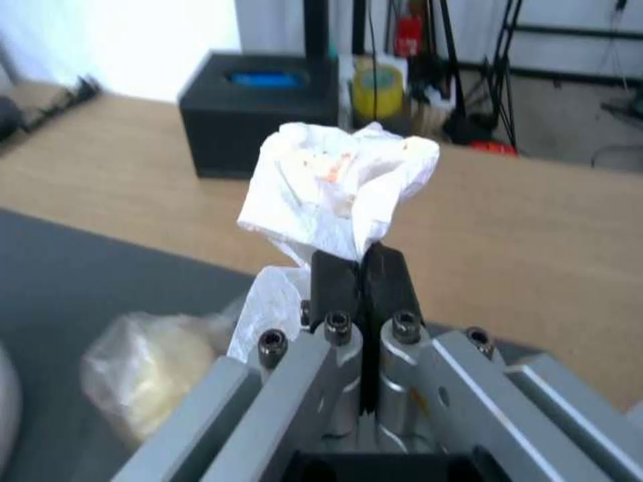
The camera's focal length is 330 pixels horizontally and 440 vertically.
<question>For this image, is the camera closer to the crumpled tissue at (x=338, y=189) or not, when compared with the spot at (x=192, y=334)?</question>
<answer>yes</answer>
<question>In this picture, how far from the camera is the spot at (x=600, y=151)?</question>
<answer>203.7 centimetres</answer>
<question>How far from the camera would you say the spot at (x=351, y=185) is?</question>
<answer>12.5 centimetres</answer>
<question>Are the camera and the spot at (x=218, y=130) less than 89 centimetres apart?</question>
<answer>yes</answer>
